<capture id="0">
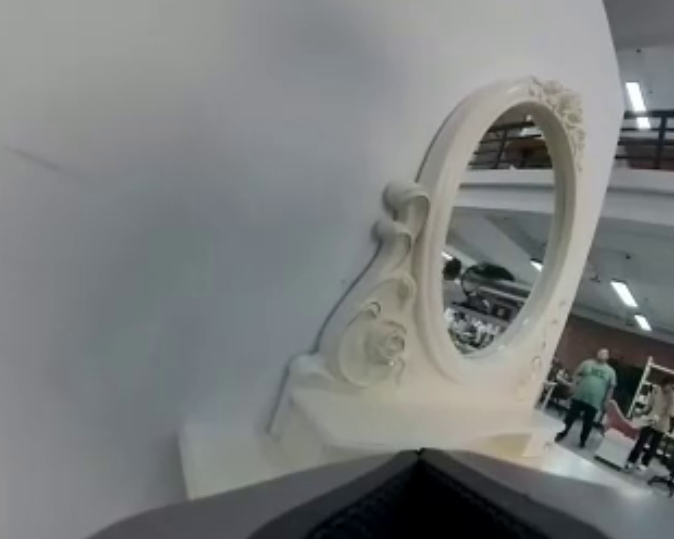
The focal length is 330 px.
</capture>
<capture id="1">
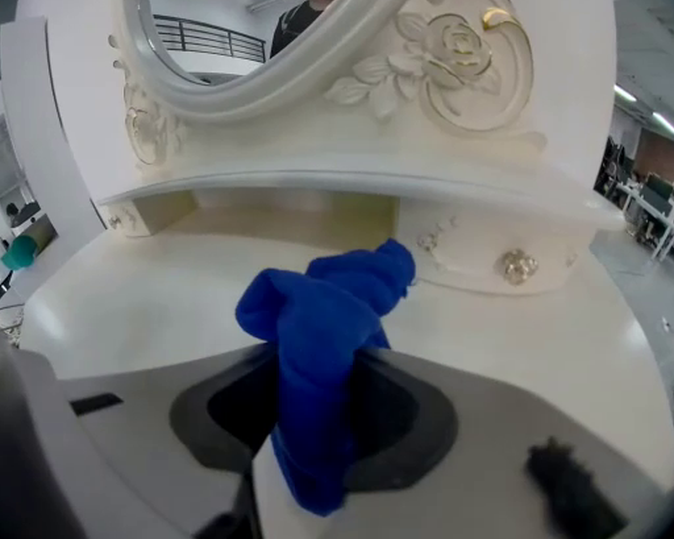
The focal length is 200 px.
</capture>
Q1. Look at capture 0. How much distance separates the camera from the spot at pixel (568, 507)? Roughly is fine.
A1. 53 millimetres

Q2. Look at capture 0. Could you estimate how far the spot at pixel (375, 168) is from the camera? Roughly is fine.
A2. 481 millimetres

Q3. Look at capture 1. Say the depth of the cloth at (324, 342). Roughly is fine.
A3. 87 millimetres

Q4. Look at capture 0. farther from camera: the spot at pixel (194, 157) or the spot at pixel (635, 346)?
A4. the spot at pixel (635, 346)

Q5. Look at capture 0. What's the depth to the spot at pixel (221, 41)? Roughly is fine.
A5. 356 millimetres

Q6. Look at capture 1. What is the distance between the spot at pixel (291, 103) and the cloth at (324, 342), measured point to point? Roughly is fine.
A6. 239 millimetres

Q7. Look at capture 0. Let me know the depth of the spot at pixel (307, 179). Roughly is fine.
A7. 439 millimetres

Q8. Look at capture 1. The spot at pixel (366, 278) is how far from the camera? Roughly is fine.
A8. 104 millimetres

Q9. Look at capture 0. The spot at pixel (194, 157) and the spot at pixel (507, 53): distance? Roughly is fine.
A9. 622 millimetres

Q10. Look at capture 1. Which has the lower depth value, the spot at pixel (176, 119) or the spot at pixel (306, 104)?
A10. the spot at pixel (306, 104)

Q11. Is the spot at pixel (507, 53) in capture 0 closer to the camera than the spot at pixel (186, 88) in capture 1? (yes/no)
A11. no

